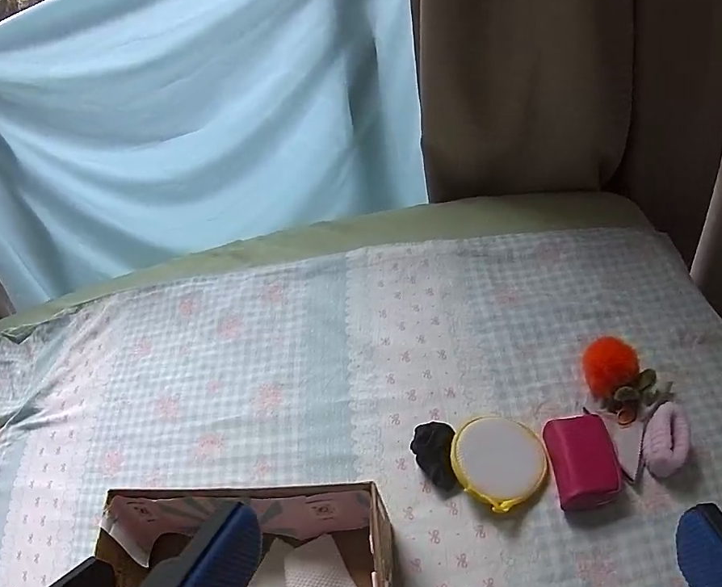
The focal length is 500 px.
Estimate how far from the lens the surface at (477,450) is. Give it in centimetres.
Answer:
From the viewpoint of this photo, the surface at (477,450) is 50.5 centimeters away.
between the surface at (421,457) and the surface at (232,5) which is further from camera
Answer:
Measured from the camera, the farther of the surface at (421,457) and the surface at (232,5) is the surface at (232,5).
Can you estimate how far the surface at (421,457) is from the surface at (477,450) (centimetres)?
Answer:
Taking depth into account, the surface at (477,450) and the surface at (421,457) are 6.3 centimeters apart.
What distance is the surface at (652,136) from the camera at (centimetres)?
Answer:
Along the camera's viewing axis, the surface at (652,136) is 77.0 centimeters out.
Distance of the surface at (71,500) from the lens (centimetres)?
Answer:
Along the camera's viewing axis, the surface at (71,500) is 60.7 centimeters out.
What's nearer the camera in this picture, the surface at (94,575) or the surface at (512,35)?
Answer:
Of the surface at (94,575) and the surface at (512,35), nearest the camera position is the surface at (94,575).
